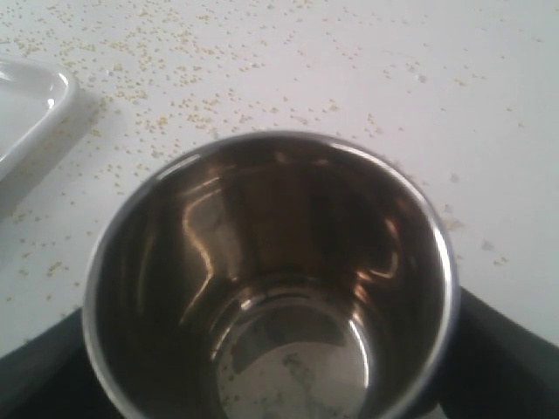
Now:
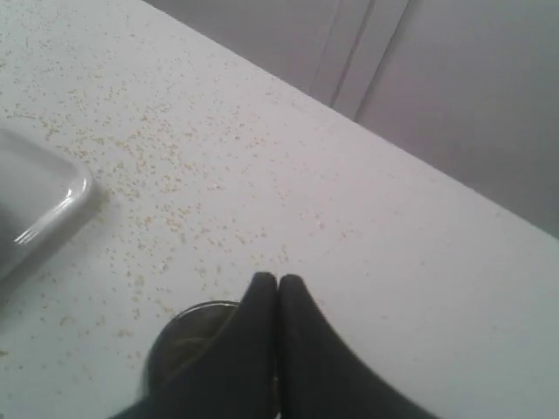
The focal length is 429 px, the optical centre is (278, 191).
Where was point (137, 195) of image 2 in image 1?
[144, 96]
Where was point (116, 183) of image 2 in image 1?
[115, 88]
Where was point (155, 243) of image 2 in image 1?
[177, 146]
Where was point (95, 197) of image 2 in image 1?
[87, 108]
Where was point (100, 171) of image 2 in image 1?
[93, 79]
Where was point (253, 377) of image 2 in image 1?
on the gripper
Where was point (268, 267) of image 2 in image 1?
moved
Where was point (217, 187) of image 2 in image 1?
[254, 65]
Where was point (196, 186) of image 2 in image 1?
[224, 70]
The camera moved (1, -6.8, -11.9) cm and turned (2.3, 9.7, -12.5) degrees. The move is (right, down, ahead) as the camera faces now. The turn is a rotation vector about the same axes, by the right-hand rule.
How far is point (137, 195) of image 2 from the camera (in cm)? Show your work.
In image 1: (144, 96)
Lens distortion: small
Corrected for the turn = (144, 96) rotated by (-2.3, -9.7, 12.5) degrees = (85, 72)
Shift in y = 72 - 195 = -123 px
Pixels from centre = 72 - 191 = -119 px
Depth = (focal length · move down - pixels from centre · move ahead) / shift = (429 · (-6.8) - (-119) · (-11.9)) / (-123) = (-2917.2 - 1416.1) / (-123) = -4333.3 / (-123) = 35.2 cm
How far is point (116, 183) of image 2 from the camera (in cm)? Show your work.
In image 1: (115, 88)
Lens distortion: small
Corrected for the turn = (115, 88) rotated by (-2.3, -9.7, 12.5) degrees = (55, 55)
Shift in y = 55 - 183 = -128 px
Pixels from centre = 55 - 191 = -136 px
Depth = (focal length · move down - pixels from centre · move ahead) / shift = (429 · (-6.8) - (-136) · (-11.9)) / (-128) = (-2917.2 - 1618.4) / (-128) = -4535.6 / (-128) = 35.4 cm
